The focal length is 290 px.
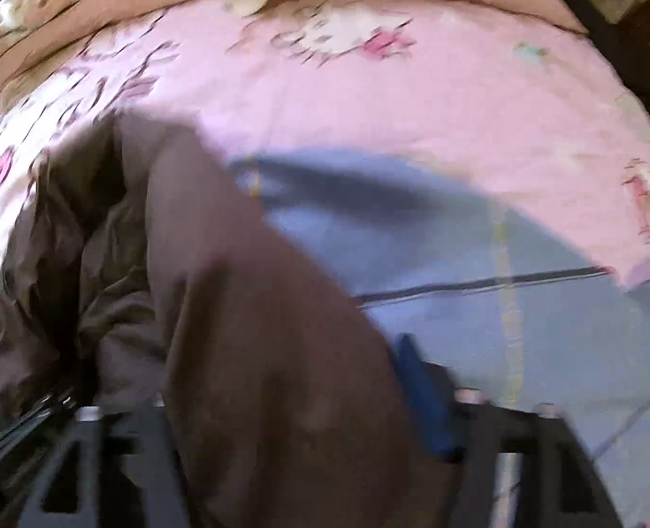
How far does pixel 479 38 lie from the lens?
249 millimetres

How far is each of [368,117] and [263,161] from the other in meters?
0.09

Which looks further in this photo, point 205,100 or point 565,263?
point 205,100

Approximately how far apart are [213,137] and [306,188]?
0.269 ft

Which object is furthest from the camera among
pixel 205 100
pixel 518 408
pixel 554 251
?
pixel 205 100

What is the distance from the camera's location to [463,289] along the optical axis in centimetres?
16.3

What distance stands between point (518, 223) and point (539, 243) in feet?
0.07

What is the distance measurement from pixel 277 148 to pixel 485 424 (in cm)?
18.4

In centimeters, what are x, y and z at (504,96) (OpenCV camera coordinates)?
(18.1, -16.8, 21.7)

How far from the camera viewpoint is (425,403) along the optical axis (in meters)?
0.07

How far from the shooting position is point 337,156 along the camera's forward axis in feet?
0.58

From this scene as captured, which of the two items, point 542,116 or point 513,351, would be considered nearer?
point 513,351

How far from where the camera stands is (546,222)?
175 mm

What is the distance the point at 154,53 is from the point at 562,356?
1.593ft

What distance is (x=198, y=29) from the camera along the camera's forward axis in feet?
0.79

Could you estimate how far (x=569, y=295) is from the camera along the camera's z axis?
0.16m

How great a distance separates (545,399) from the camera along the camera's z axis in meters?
0.14

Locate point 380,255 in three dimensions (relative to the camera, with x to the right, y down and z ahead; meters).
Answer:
(0.032, -0.005, 0.166)

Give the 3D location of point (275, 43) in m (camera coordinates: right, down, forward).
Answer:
(-0.048, -0.220, 0.228)

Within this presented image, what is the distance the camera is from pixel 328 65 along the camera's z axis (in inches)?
8.50

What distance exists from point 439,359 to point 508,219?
0.11m

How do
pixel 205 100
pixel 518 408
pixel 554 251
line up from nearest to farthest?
pixel 518 408 < pixel 554 251 < pixel 205 100
